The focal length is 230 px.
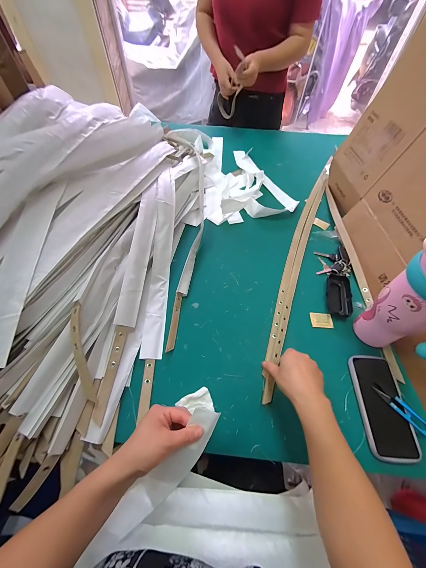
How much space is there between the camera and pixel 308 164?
2.955ft

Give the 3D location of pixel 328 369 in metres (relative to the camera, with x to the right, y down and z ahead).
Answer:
(0.239, 0.177, 0.466)

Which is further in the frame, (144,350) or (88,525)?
(144,350)

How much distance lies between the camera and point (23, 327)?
37.5cm

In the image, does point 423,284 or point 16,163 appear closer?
point 423,284

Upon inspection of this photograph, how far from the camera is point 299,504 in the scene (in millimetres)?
383

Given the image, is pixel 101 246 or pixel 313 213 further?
pixel 313 213

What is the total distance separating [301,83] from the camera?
206.7 cm

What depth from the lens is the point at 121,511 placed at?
36.6cm

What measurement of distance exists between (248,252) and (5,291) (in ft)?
1.69

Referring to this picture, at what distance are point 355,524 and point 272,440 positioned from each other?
15.7 cm

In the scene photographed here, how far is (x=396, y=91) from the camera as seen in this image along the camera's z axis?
54.3 centimetres

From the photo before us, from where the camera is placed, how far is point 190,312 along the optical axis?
20.64 inches

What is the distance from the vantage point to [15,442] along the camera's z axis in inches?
13.57

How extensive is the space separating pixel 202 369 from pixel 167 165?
588 millimetres

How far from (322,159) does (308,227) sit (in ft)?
1.42

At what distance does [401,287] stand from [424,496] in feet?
3.79

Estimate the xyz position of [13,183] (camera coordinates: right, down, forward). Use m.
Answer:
(-0.337, -0.170, 0.380)

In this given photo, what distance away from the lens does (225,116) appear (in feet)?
3.69

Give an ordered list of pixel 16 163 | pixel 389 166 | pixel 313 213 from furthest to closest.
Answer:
pixel 313 213
pixel 389 166
pixel 16 163

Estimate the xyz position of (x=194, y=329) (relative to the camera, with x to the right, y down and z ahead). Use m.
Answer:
(-0.042, 0.101, 0.503)

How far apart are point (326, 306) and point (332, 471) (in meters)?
0.33

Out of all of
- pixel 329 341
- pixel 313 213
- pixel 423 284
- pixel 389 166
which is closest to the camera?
pixel 423 284
